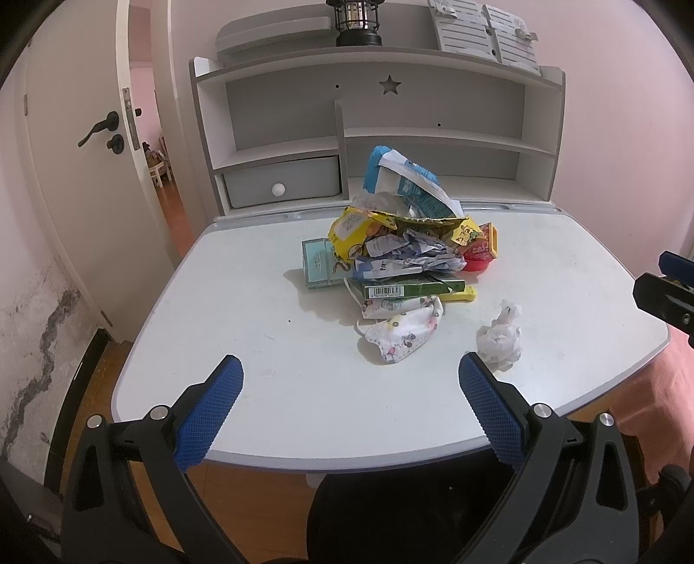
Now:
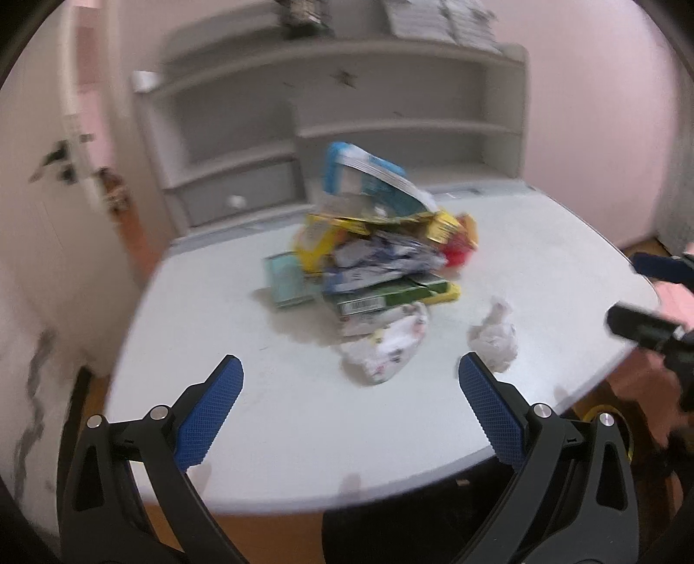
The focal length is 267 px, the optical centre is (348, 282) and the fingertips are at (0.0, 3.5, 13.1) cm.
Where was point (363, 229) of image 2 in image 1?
[394, 224]
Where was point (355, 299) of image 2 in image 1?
[379, 285]
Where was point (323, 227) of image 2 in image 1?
[358, 218]
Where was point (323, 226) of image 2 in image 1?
[358, 218]
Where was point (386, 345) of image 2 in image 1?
[401, 330]
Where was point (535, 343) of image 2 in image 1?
[539, 350]
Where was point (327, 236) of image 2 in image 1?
[360, 227]
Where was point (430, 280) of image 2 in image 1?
[448, 279]
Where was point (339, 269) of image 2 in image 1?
[368, 258]
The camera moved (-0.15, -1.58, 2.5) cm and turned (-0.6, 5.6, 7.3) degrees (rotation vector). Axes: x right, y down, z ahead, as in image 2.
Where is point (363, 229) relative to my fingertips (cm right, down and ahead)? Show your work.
In image 1: (394, 224)
Lens distortion: too large to triangulate
Depth by eye ~ 24.0 cm
Right of the camera = (x - centre x) * depth / focal length = (363 - 348) * 24.0 / 267 = 1.3 cm
Down from the camera = (y - centre y) * depth / focal length = (229 - 282) * 24.0 / 267 = -4.8 cm
Offset = (right, down, depth) - fingertips = (1.3, -4.8, 24.0) - (0.0, 3.5, 13.1) = (1.3, -8.3, 10.9) cm
Between the fingers? no
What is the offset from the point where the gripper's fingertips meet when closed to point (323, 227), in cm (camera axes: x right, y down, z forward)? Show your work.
In image 1: (358, 218)
Lens distortion: too large to triangulate
Depth by eye ~ 23.9 cm
Right of the camera ~ -2.3 cm
Down from the camera ~ -5.1 cm
Offset = (right, down, depth) - fingertips = (-2.3, -5.1, 23.9) - (0.0, 3.5, 13.1) = (-2.3, -8.6, 10.8) cm
Between the fingers? no
